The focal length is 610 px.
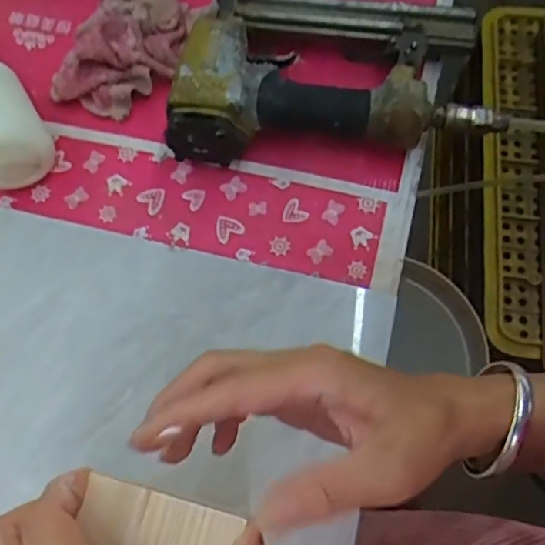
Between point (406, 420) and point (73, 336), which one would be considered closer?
point (406, 420)

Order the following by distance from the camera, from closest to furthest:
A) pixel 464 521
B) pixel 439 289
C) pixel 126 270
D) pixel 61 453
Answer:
pixel 61 453, pixel 126 270, pixel 464 521, pixel 439 289

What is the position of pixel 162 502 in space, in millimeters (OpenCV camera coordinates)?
(-49, 102, 269)

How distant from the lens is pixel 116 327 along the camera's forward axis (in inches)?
16.68

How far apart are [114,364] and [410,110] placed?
27.8 centimetres

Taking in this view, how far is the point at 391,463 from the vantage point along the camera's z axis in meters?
0.257

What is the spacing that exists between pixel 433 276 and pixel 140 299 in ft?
1.540

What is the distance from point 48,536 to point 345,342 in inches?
9.87

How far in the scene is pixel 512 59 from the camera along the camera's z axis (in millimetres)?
1006

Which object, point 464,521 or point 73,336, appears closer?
point 73,336

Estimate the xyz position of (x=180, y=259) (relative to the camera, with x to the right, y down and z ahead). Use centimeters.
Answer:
(-6.8, -1.0, 44.5)

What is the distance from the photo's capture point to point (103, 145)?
1.642ft

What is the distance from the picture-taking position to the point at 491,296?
85.6cm

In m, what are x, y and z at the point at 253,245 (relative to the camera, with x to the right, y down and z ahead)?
(-0.014, -0.020, 0.464)

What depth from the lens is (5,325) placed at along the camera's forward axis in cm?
42.4

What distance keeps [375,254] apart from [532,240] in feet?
1.712

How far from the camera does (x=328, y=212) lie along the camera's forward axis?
471 mm

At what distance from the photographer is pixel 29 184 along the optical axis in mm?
476

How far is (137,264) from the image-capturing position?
0.442 meters

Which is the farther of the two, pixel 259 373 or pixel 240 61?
pixel 240 61

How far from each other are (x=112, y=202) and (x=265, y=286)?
0.146 meters

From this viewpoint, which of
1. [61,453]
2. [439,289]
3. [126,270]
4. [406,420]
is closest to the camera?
[406,420]

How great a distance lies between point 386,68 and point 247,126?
13.5 cm
